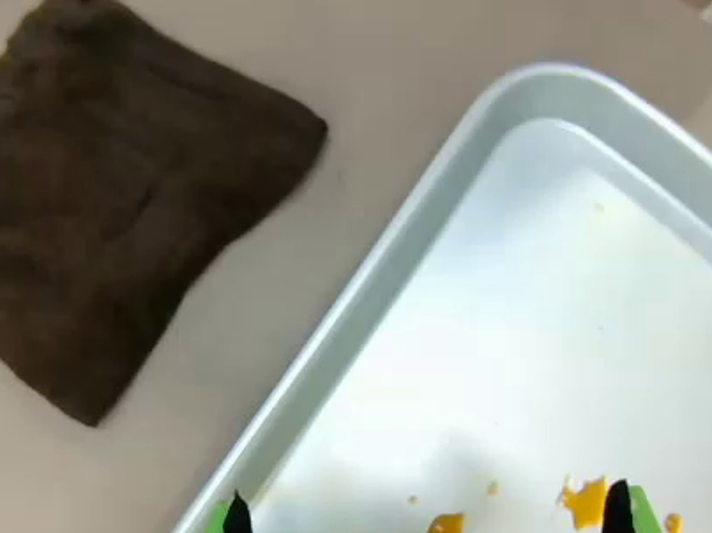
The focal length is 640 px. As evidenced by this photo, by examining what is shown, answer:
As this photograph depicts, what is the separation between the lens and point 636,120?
0.259 meters

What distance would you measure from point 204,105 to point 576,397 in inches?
7.62

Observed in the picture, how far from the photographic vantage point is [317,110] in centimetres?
27.0

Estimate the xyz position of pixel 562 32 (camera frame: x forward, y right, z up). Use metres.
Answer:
(0.291, 0.101, 0.114)

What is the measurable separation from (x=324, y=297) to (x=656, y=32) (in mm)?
221

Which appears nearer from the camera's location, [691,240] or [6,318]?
[6,318]

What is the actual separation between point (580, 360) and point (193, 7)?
23.2 cm

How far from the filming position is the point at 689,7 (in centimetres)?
30.5

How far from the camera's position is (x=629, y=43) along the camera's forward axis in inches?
11.54

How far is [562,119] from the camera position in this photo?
0.906ft

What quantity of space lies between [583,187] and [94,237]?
206 millimetres

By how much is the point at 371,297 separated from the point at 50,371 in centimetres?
12.8

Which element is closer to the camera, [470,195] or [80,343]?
[80,343]

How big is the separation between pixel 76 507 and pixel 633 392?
9.10 inches

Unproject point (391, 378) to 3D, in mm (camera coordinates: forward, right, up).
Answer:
(244, 14, -43)

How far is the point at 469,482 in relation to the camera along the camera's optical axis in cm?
23.7

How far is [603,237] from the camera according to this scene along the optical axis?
0.871ft

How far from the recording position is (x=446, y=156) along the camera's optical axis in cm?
24.4

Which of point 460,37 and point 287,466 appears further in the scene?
point 460,37

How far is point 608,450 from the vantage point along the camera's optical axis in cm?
24.4

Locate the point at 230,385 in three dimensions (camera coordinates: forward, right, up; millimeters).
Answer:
(239, -48, -45)
